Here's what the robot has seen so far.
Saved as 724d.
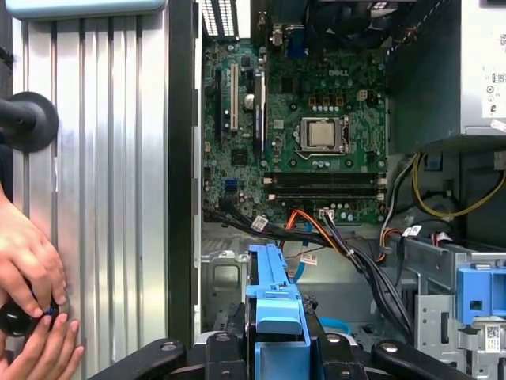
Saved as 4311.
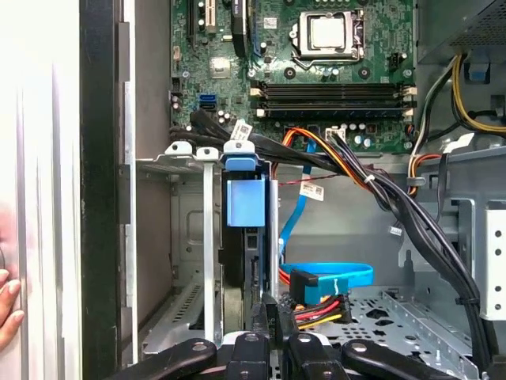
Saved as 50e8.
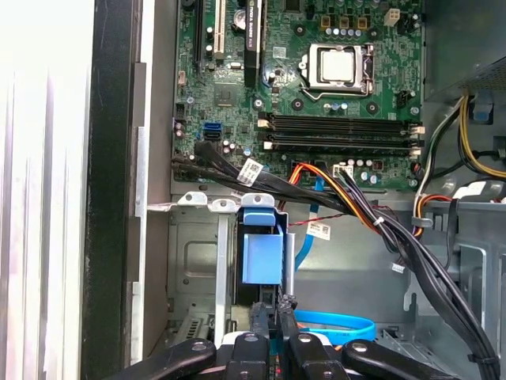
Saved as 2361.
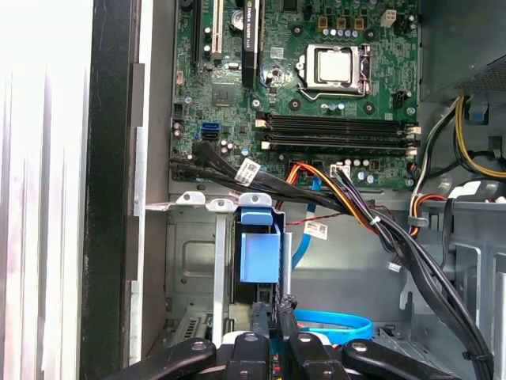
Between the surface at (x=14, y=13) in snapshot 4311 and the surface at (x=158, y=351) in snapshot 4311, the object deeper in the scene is the surface at (x=14, y=13) in snapshot 4311.
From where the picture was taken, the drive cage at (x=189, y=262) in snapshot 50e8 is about 31.5 cm away.
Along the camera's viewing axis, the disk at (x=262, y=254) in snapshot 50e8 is 16.5 cm out.
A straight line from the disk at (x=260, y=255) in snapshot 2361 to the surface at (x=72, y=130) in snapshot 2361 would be 25.9 cm long.
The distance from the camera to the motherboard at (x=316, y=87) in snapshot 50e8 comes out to 30.4 cm.
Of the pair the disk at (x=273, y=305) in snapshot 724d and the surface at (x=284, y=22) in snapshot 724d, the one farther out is the surface at (x=284, y=22) in snapshot 724d.
